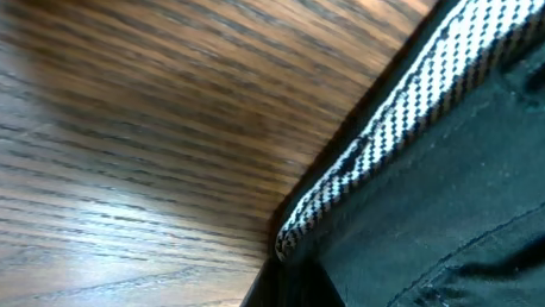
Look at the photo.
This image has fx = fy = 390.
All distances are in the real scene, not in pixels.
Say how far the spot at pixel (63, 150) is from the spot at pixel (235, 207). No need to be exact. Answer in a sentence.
They're about 3 centimeters apart.

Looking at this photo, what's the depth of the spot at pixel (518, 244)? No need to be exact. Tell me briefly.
Maybe 11 centimeters.

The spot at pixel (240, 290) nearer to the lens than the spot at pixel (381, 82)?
no

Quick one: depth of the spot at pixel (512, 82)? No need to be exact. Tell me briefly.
Somewhere near 7 centimeters.

